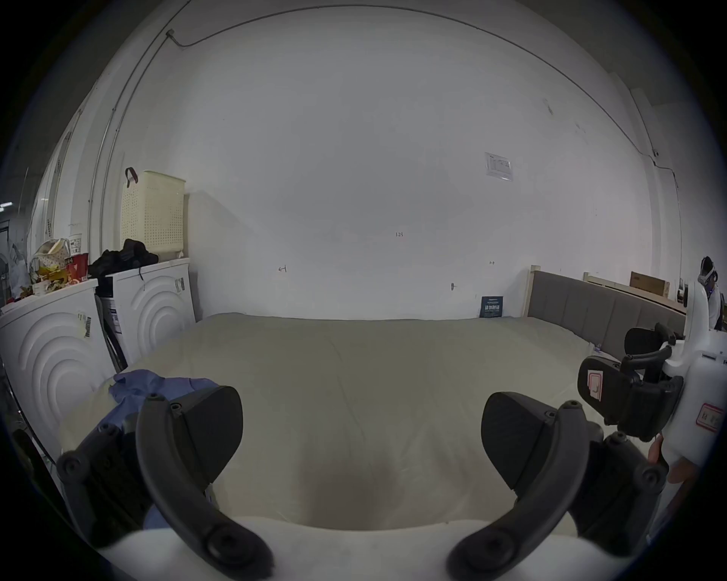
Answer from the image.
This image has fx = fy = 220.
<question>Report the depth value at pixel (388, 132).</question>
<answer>Approx. 39.2 inches.</answer>
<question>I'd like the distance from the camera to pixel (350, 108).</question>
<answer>Approx. 37.5 inches.</answer>
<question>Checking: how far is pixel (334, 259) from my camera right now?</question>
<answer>Approx. 44.9 inches.</answer>
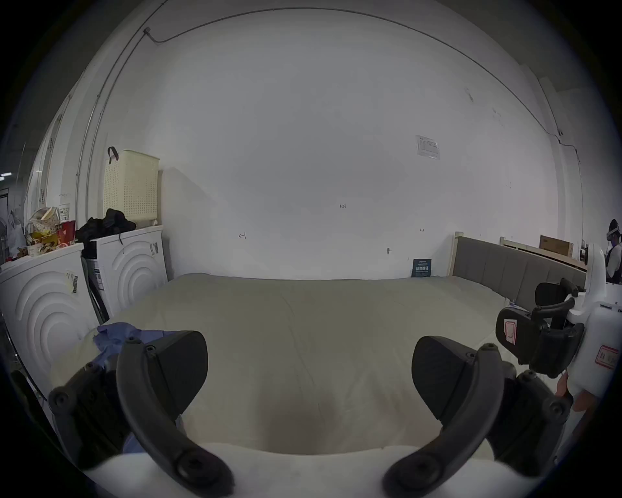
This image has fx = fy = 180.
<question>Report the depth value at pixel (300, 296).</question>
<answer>Approx. 35.4 inches.</answer>
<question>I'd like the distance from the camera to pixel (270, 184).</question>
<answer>Approx. 42.8 inches.</answer>
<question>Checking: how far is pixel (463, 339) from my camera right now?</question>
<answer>Approx. 18.3 inches.</answer>
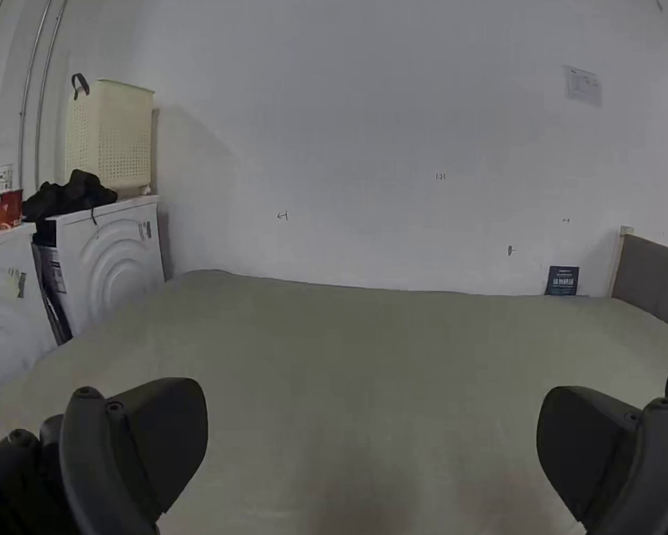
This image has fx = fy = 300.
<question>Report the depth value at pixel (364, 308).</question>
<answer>Approx. 39.5 inches.</answer>
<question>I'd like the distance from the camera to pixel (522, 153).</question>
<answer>Approx. 38.8 inches.</answer>
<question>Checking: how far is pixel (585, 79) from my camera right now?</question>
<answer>Approx. 31.8 inches.</answer>
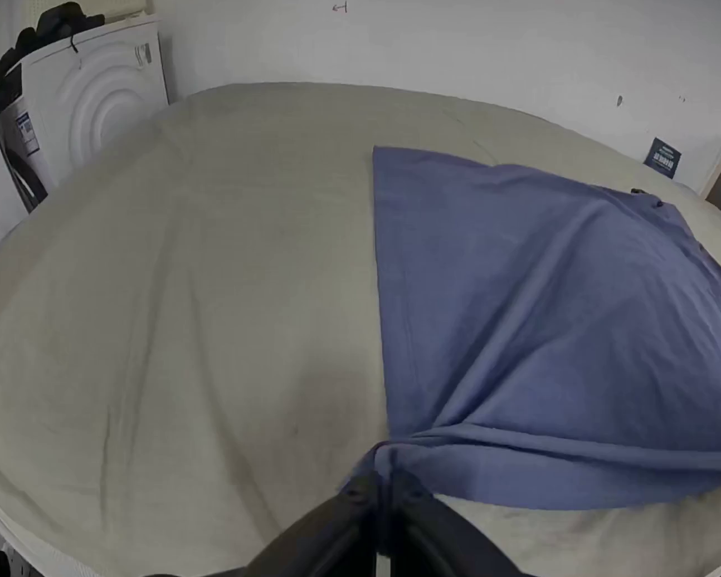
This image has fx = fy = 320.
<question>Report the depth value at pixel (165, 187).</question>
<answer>Approx. 14.1 inches.</answer>
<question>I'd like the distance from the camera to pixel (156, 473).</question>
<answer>Approx. 5.5 inches.</answer>
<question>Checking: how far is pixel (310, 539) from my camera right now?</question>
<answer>Approx. 2.3 inches.</answer>
